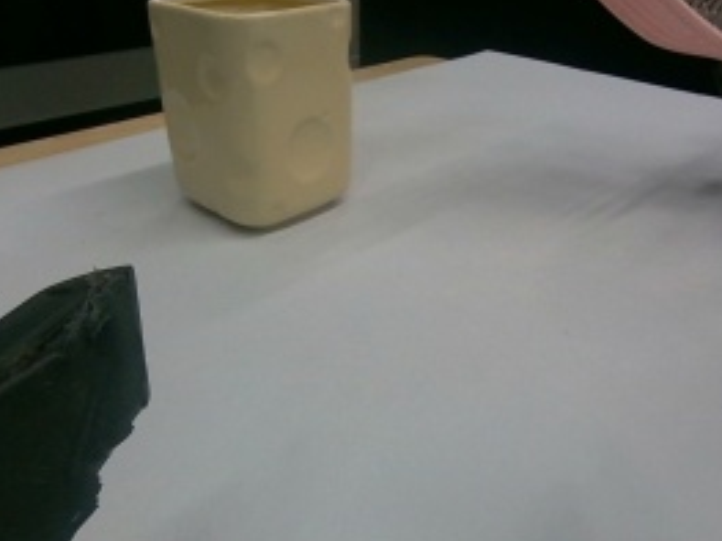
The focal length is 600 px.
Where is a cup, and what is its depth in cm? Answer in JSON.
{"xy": [256, 105], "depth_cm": 27.8}
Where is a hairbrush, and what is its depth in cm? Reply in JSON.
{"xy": [701, 23], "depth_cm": 30.4}
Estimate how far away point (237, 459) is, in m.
0.19
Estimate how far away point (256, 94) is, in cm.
27.6
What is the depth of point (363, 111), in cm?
50.8
